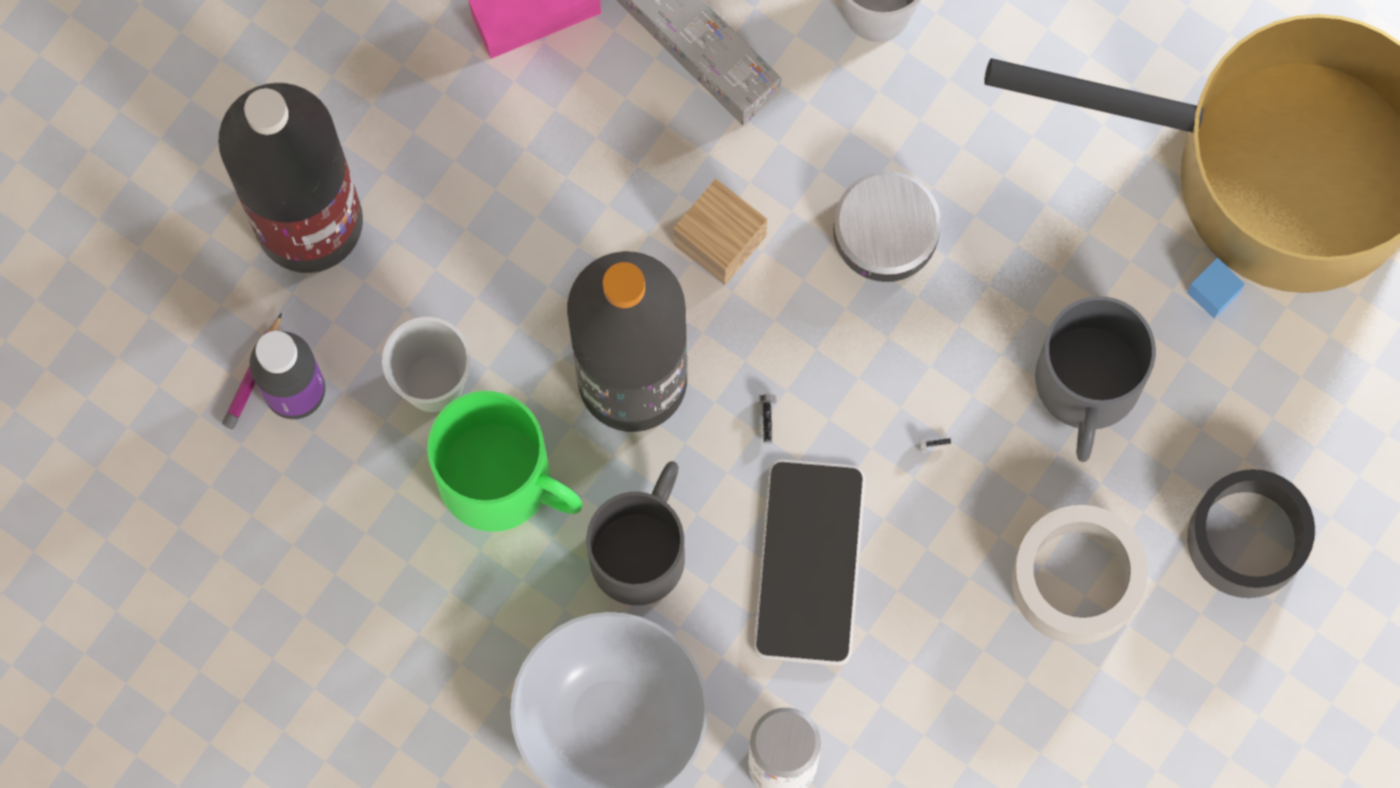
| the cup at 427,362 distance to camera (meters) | 3.10 |
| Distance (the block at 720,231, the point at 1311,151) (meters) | 0.49 |
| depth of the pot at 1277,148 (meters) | 3.14 |
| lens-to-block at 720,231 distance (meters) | 3.07 |
